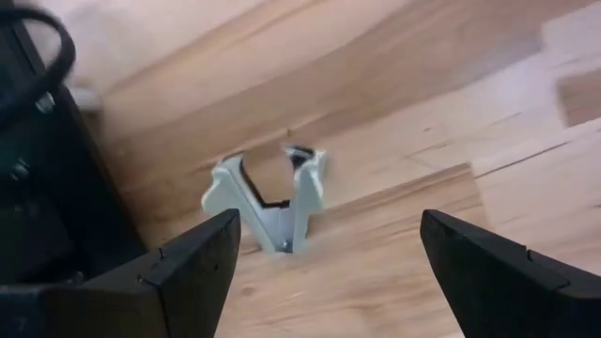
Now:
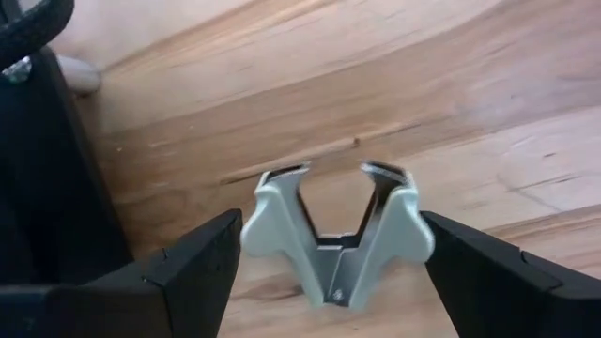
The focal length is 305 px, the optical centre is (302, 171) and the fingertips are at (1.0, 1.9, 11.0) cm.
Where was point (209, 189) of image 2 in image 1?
[189, 175]
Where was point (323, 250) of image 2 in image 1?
[267, 211]
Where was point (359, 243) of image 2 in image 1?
[289, 204]
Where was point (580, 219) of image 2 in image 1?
[455, 174]
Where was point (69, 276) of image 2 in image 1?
[95, 254]
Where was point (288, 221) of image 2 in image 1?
[238, 192]
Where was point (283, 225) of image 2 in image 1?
[235, 196]
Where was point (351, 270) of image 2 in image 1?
[289, 225]
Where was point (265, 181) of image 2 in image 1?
[219, 164]
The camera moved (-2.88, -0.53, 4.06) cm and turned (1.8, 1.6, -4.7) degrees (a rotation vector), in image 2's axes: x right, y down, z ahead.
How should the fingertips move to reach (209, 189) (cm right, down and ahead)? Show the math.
Match in image 1: (189, 175)
Lens distortion: small
Corrected for the turn = (189, 175) rotated by (-1.8, -1.6, 4.7) degrees = (179, 175)
Shift in x = 179 − 209 = -30 px
Pixels from centre = 179 − 302 = -123 px
Depth = (focal length × move right − pixels from centre × move ahead) ÷ shift = (305 × (-2.88) − (-123) × 4.06) ÷ (-30) = (-878.4 − (-499.38)) ÷ (-30) = -379.02 ÷ (-30) = 12.6 cm
Right of the camera = (x − centre x) × depth ÷ focal length = (209 − 302) × 12.6 ÷ 305 = -3.8 cm
Down from the camera = (y − centre y) × depth ÷ focal length = (189 − 171) × 12.6 ÷ 305 = 0.7 cm
Offset = (right, down, depth) − fingertips = (-3.8, 0.7, 12.6) − (1.0, 1.9, 11.0) = (-4.8, -1.2, 1.6) cm
If I closed now, would that point be between the fingertips? no
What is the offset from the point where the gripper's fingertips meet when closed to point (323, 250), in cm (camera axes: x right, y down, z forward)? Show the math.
Match in image 1: (267, 211)
Lens distortion: small
Corrected for the turn = (267, 211) rotated by (-1.8, -1.6, 4.7) degrees = (255, 218)
Shift in x = 255 − 323 = -68 px
Pixels from centre = 255 − 302 = -47 px
Depth = (focal length × move right − pixels from centre × move ahead) ÷ shift = (305 × (-2.88) − (-47) × 4.06) ÷ (-68) = (-878.4 − (-190.82)) ÷ (-68) = -687.58 ÷ (-68) = 10.1 cm
Right of the camera = (x − centre x) × depth ÷ focal length = (323 − 302) × 10.1 ÷ 305 = 0.7 cm
Down from the camera = (y − centre y) × depth ÷ focal length = (250 − 171) × 10.1 ÷ 305 = 2.6 cm
Offset = (right, down, depth) − fingertips = (0.7, 2.6, 10.1) − (1.0, 1.9, 11.0) = (-0.3, 0.7, -0.9) cm
If I closed now, would that point be between the fingertips? yes
